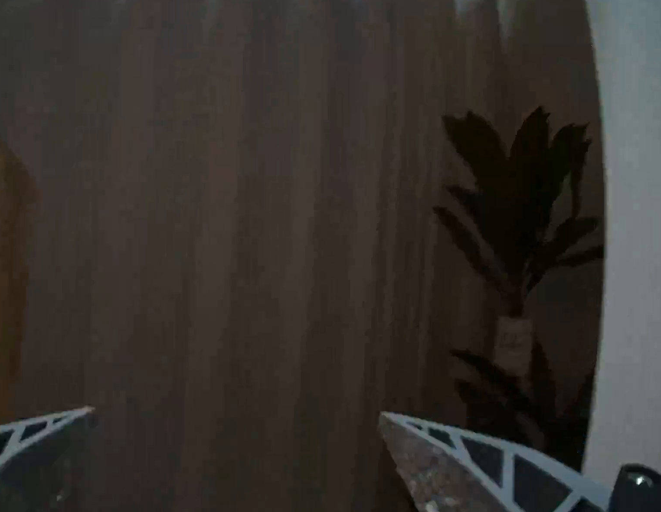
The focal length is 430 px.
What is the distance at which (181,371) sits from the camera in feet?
2.991

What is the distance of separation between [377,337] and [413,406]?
0.735ft

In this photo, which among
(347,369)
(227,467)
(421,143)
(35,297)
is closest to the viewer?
(35,297)

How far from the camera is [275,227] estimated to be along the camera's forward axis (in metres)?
1.050

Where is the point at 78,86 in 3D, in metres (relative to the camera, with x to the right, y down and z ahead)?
(-0.573, -0.412, 0.895)

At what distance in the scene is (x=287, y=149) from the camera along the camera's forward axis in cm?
108.8

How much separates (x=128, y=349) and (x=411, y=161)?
0.906m

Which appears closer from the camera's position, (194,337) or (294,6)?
(194,337)

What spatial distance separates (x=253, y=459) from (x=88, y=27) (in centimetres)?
113.9

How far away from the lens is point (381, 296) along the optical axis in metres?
1.159

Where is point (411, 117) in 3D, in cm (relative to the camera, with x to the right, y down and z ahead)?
(23.6, -39.5, 126.2)

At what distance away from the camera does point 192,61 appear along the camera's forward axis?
101.5 centimetres

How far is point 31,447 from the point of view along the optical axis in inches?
2.66

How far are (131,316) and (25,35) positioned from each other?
728 millimetres

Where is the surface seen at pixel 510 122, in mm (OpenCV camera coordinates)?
(599, -443, 1468)

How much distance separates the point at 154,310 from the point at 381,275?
0.600 metres

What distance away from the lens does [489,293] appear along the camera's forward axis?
1333 millimetres

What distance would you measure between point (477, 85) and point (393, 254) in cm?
64.6

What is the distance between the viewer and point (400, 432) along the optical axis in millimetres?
98

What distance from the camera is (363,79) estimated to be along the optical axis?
1.201 m

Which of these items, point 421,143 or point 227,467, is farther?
point 421,143

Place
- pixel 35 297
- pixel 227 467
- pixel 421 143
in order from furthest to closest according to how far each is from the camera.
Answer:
1. pixel 421 143
2. pixel 227 467
3. pixel 35 297

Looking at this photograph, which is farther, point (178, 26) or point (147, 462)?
point (178, 26)
